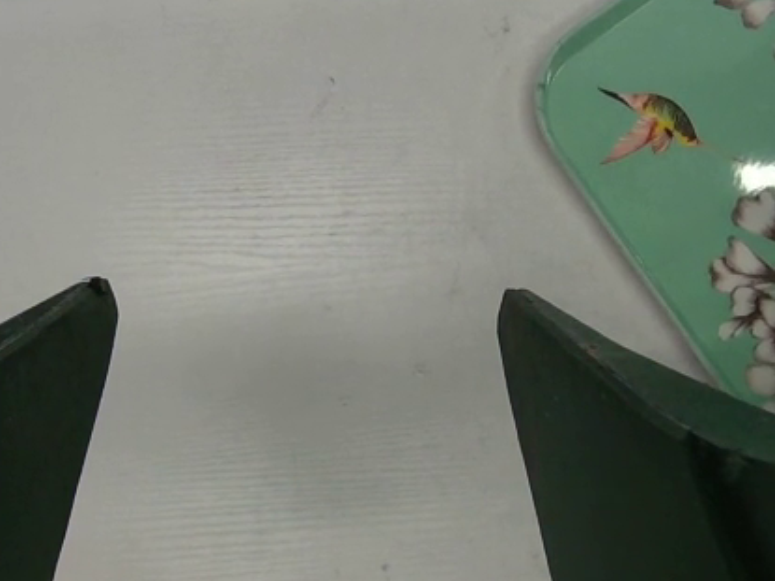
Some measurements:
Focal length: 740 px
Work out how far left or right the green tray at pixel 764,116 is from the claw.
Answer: right 9.1 in
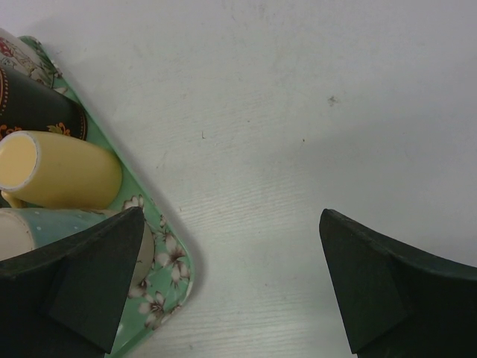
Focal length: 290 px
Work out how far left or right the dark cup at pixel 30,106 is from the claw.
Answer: left 8.3 in
